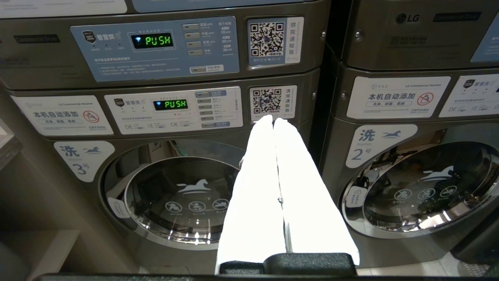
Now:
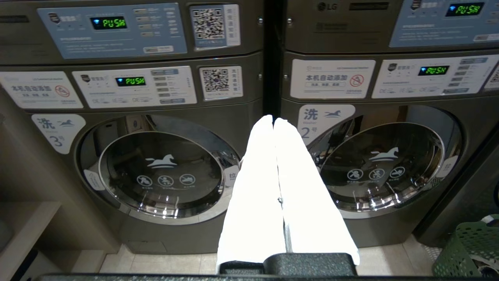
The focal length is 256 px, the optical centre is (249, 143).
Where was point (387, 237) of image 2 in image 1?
[425, 254]
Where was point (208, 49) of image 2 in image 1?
[263, 67]
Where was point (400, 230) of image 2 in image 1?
[441, 248]
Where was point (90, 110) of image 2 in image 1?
[121, 136]
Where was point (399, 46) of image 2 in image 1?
[482, 60]
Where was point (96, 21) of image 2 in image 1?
[138, 39]
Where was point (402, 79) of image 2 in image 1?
[477, 96]
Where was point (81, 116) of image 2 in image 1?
[110, 143]
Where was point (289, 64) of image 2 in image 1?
[349, 82]
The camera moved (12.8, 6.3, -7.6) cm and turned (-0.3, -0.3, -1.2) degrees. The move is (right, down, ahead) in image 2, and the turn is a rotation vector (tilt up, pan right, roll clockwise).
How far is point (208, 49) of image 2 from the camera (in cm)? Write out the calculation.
In image 1: (263, 67)
Lens distortion: small
Without the rotation = (263, 67) rotated by (0.3, 0.3, 1.2) degrees = (266, 66)
Parallax in x = 266 − 208 = 58 px
Pixels from centre = 266 − 249 = 17 px
Depth = (focal length × move right − pixels from centre × move ahead) / parallax = (256 × 12.8 − 17 × (-7.6)) / 58 = (3276.8 − (-129.2)) / 58 = 3406 / 58 = 58.7 cm
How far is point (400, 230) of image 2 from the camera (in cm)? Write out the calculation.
In image 1: (441, 248)
Lens distortion: small
Without the rotation = (441, 248) rotated by (0.3, 0.3, 1.2) degrees = (440, 251)
Parallax in x = 440 − 400 = 40 px
Pixels from centre = 440 − 249 = 191 px
Depth = (focal length × move right − pixels from centre × move ahead) / parallax = (256 × 12.8 − 191 × (-7.6)) / 40 = (3276.8 − (-1451.6)) / 40 = 4728.4 / 40 = 118.2 cm
